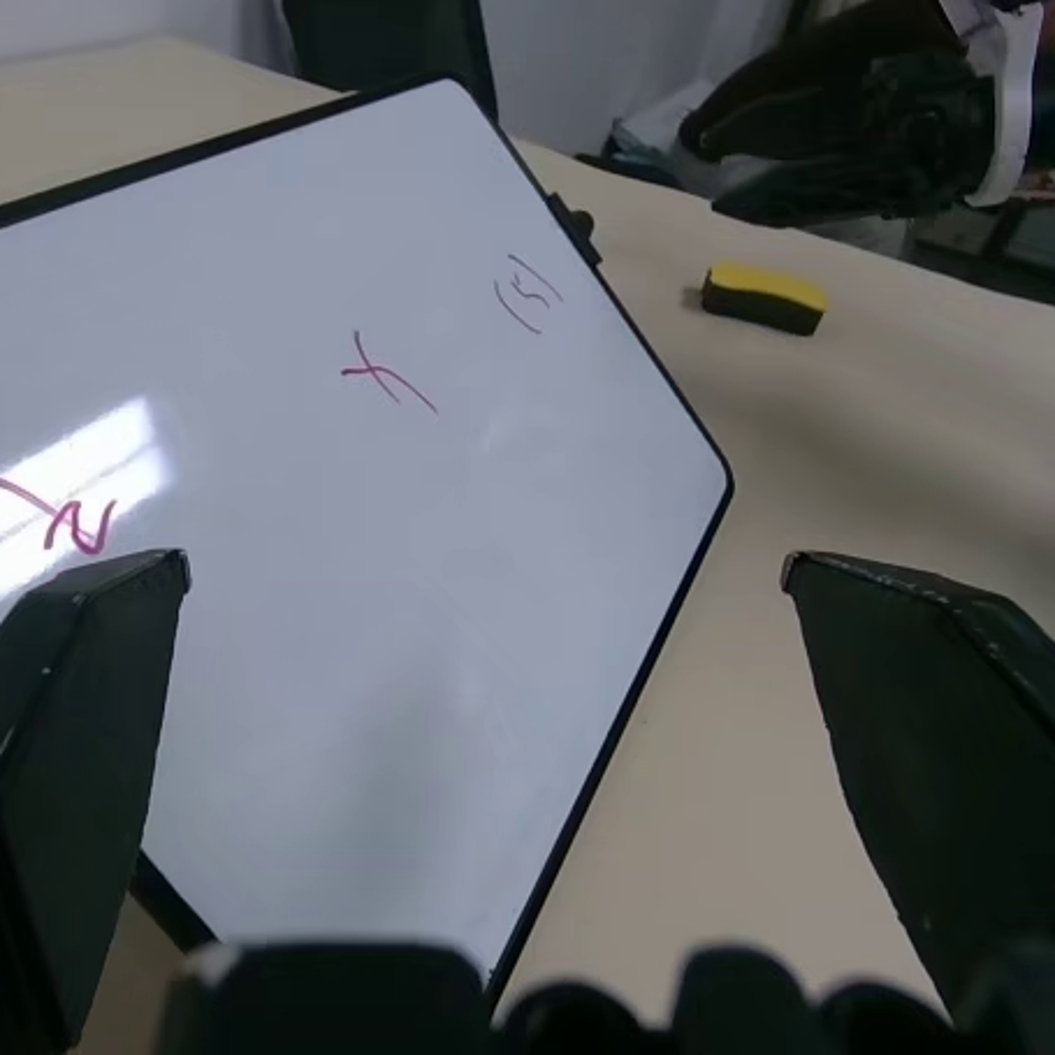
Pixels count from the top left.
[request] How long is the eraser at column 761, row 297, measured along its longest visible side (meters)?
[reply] 0.072
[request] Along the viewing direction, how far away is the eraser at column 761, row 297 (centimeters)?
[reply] 53.7
